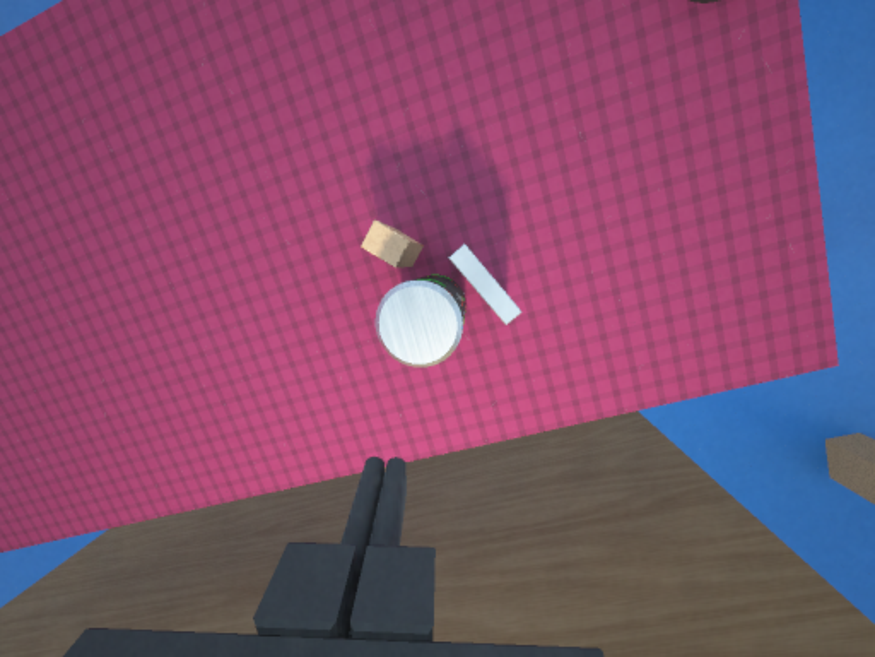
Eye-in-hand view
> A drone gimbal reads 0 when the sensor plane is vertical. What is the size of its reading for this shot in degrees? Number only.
77
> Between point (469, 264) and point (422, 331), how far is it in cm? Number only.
6.0
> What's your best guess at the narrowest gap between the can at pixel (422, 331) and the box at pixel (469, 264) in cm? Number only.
1.5
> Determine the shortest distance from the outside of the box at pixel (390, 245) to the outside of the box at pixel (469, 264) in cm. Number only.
3.7
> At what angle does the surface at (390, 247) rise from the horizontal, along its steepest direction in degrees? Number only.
0
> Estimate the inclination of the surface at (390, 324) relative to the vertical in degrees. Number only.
90
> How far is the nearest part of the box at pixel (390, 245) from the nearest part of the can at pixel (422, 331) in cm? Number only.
1.6
